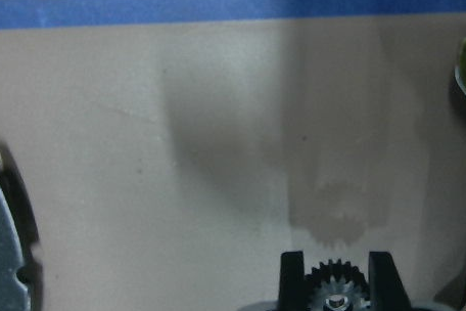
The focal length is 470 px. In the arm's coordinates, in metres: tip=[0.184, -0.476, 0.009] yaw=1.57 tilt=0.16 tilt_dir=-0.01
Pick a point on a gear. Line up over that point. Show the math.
Gear: pixel (338, 308)
Where the gripper would land: (335, 281)
Gap right in the picture: about 0.001 m
Gap up in the picture: about -0.006 m
Picture right, in the arm's axes = (cos(yaw), sin(yaw)) = (cos(1.57), sin(1.57)) = (0.001, 1.000)
Picture up, in the arm's axes = (-sin(yaw), cos(yaw)) = (-1.000, 0.001)
Move = gap right * picture right + gap up * picture up = 0.001 * (0.001, 1.000) + (-0.006) * (-1.000, 0.001) = (0.006, 0.001) m
Goal = tip + move = (0.184, -0.476) + (0.006, 0.001) = (0.190, -0.475) m
Distance to move = sqrt(0.006^2 + 0.001^2) = 0.006 m
Already lined up (within 0.02 m)? 0.006 < 0.02, so yes
